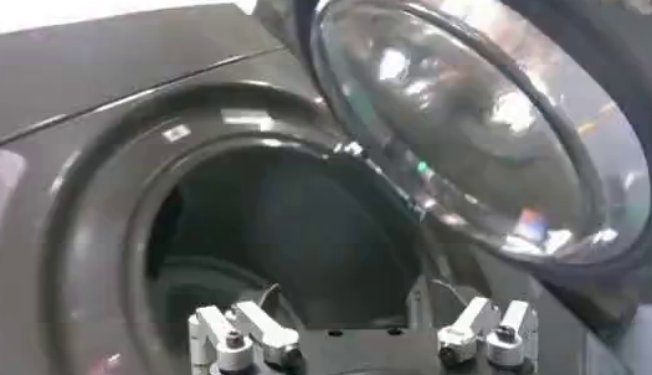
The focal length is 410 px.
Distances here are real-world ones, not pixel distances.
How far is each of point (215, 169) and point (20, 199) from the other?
0.672 feet

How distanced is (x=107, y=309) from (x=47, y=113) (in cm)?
22.7

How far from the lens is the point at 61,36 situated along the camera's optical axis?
517mm

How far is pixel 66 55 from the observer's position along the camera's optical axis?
50.4 centimetres

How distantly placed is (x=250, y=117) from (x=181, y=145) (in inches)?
4.52

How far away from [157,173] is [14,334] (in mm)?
207

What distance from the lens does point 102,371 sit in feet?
1.131

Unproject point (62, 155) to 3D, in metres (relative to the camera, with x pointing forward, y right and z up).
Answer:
(0.431, -0.271, 0.032)

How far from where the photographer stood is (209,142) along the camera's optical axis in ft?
1.757

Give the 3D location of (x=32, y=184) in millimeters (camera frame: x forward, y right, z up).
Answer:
(402, -281, 3)

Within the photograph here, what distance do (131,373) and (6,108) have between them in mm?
299

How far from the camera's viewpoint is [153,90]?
1.753 ft

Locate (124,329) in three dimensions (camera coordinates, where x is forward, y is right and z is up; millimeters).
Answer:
(371, -181, -128)

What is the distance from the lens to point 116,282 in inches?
15.47

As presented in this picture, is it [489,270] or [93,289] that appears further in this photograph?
[489,270]

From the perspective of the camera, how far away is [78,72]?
1.635 feet

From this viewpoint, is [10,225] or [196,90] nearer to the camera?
[10,225]

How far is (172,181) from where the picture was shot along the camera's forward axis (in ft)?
1.586

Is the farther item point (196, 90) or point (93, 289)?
point (196, 90)

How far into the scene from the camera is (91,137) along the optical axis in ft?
1.497

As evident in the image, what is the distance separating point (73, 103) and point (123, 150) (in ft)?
0.253
